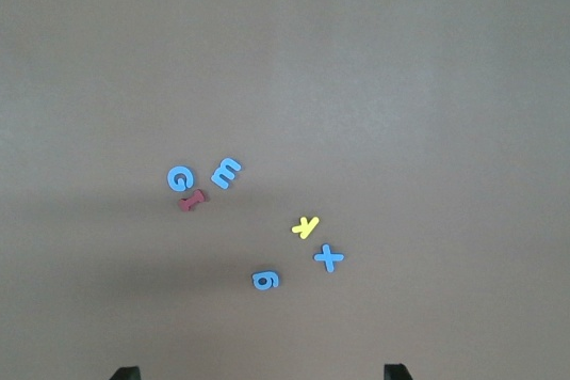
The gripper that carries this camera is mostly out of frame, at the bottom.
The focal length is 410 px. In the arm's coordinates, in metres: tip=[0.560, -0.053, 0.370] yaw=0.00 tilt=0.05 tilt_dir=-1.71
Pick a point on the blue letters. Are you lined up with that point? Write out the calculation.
Blue letters: pixel (264, 280)
Spot straight below the gripper: (281, 219)
Gap right in the picture ≈ -0.023 m
Gap up in the picture ≈ -0.080 m
Picture right, in the arm's axes = (cos(yaw), sin(yaw)) = (cos(0.00), sin(0.00)) = (1.000, 0.000)
Picture up, in the arm's axes = (-sin(yaw), cos(yaw)) = (0.000, 1.000)
Move = gap right × picture right + gap up × picture up = -0.023 × (1.000, 0.000) + (-0.080) × (0.000, 1.000) = (-0.023, -0.080) m
Target = tip + move = (0.560, -0.053) + (-0.023, -0.080) = (0.537, -0.133) m
Length of the move = √((-0.023)² + (-0.080)²) = 0.083 m
Lined up (within 0.02 m)? 0.083 ≥ 0.02, so no
